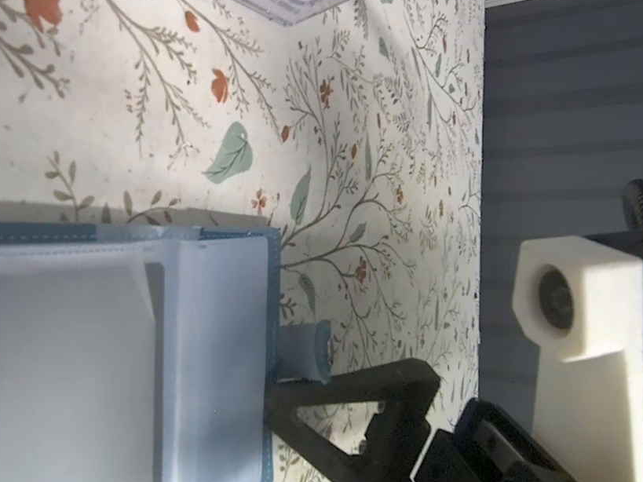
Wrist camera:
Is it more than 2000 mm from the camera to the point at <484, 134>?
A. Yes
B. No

B

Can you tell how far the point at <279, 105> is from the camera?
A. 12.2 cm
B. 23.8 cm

B

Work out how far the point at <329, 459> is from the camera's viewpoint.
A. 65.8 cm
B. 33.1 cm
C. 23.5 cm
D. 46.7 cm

C

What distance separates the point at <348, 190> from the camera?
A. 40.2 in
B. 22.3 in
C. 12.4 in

C

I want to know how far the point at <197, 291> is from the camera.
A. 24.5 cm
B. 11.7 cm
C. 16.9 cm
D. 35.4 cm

C

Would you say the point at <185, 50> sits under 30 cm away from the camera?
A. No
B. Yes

B

